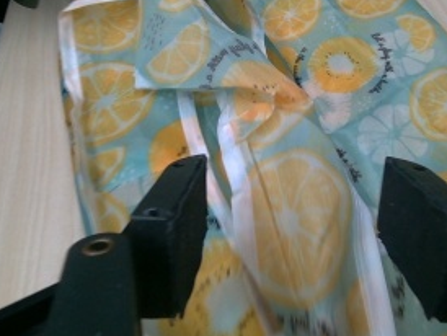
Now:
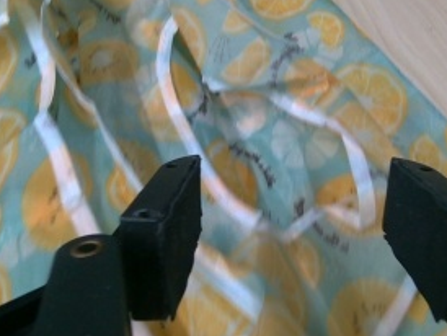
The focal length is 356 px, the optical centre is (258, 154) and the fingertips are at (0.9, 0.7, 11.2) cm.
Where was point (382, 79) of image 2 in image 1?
out of view
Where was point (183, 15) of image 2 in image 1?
[271, 8]
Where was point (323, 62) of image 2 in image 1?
[413, 64]
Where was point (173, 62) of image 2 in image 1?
[265, 52]
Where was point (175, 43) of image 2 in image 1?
[267, 33]
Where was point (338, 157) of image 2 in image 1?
[427, 156]
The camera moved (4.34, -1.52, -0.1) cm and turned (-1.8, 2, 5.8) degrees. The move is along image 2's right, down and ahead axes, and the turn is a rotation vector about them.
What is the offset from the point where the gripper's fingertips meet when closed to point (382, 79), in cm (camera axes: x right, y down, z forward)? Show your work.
In image 1: out of view, so can't triangulate
Depth by eye: about 22.4 cm
Right of the camera = (x - centre x) * depth / focal length = (382 - 258) * 22.4 / 356 = 7.8 cm
Down from the camera = (y - centre y) * depth / focal length = (79 - 154) * 22.4 / 356 = -4.7 cm
Offset = (right, down, depth) - fingertips = (7.8, -4.7, 22.4) - (0.9, 0.7, 11.2) = (6.9, -5.4, 11.2) cm
If I closed now, would that point be between the fingertips? no
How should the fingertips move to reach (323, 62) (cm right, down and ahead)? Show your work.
In image 1: (413, 64)
Lens distortion: small
With the camera's turn undone = (413, 64) rotated by (1.8, -2, -5.8) degrees = (389, 39)
Parallax in x = 389 - 323 = 66 px
Pixels from centre = 389 - 258 = 131 px
Depth = (focal length * move right - pixels from centre * move ahead) / parallax = (356 * 4.34 - 131 * (-0.1)) / 66 = (1545.04 - (-13.1)) / 66 = 1558.14 / 66 = 23.6 cm
Right of the camera = (x - centre x) * depth / focal length = (323 - 258) * 23.6 / 356 = 4.3 cm
Down from the camera = (y - centre y) * depth / focal length = (62 - 154) * 23.6 / 356 = -6.1 cm
Offset = (right, down, depth) - fingertips = (4.3, -6.1, 23.6) - (0.9, 0.7, 11.2) = (3.4, -6.8, 12.4) cm
If I closed now, would that point be between the fingertips? no
